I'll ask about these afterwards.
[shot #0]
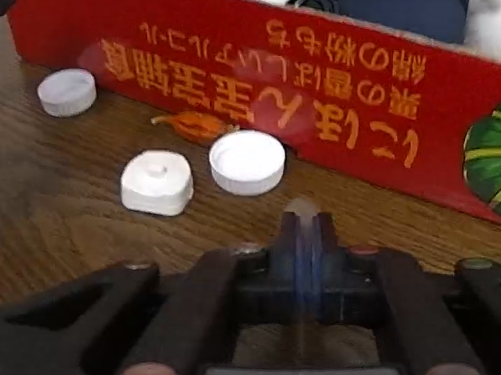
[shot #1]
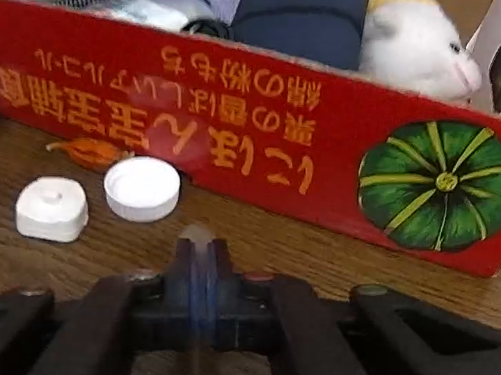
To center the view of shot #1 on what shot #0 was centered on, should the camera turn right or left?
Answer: Left.
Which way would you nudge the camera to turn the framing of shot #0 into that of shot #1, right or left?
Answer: Right.
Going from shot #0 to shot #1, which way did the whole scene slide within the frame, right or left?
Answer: Left.
